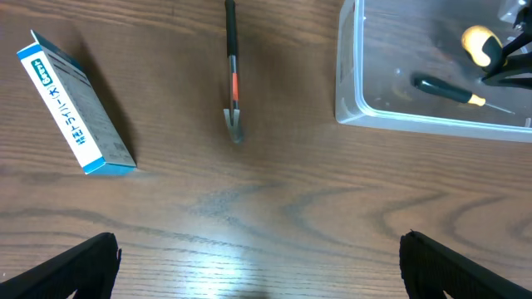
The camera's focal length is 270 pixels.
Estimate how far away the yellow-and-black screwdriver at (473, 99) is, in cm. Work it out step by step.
Real size: about 15.7 cm
Endpoints: (412, 78), (515, 113)
Size in the image = sqrt((515 - 412)^2 + (113 - 78)^2) = 109 px
Depth = focal length * real size / size in the image = 270 * 15.7 / 109 = 38.9 cm
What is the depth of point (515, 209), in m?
0.357
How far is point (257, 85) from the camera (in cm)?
34.5
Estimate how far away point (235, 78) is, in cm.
31.5
